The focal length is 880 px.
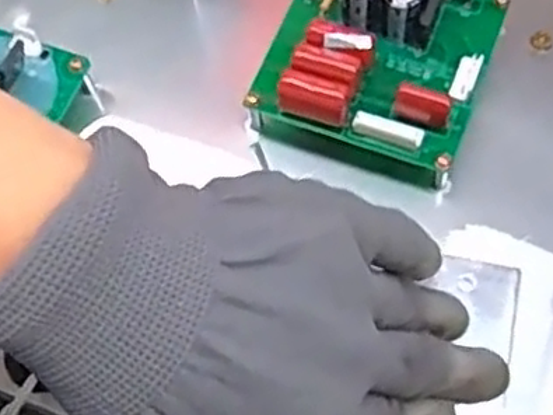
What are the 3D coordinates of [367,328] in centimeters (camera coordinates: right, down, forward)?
(2.7, 3.5, 25.8)

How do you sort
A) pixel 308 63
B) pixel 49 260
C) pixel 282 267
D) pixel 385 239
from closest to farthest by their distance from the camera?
pixel 49 260
pixel 282 267
pixel 385 239
pixel 308 63

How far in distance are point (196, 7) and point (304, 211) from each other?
0.20 meters

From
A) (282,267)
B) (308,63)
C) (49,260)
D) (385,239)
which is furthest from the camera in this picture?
(308,63)

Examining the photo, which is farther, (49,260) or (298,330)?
(298,330)

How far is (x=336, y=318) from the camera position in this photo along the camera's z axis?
249mm

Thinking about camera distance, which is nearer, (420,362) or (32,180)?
(32,180)

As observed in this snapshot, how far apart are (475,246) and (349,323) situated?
112 mm

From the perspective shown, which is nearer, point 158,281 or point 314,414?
point 158,281

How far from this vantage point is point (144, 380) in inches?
9.04

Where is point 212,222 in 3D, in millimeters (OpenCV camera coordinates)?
(-17, 4, 240)

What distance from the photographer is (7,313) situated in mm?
214

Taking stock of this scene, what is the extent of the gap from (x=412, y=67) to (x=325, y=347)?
0.15 meters

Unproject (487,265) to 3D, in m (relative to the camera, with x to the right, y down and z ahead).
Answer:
(0.082, 0.023, 0.343)

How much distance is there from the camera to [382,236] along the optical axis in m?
0.27

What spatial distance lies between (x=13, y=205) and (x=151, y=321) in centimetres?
4.5

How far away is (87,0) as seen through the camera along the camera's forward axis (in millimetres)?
420

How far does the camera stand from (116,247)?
0.22 m

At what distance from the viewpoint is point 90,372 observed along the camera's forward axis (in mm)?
227

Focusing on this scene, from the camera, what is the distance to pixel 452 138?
0.35m

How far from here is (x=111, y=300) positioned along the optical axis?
0.22 meters

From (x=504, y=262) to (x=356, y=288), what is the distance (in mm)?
111
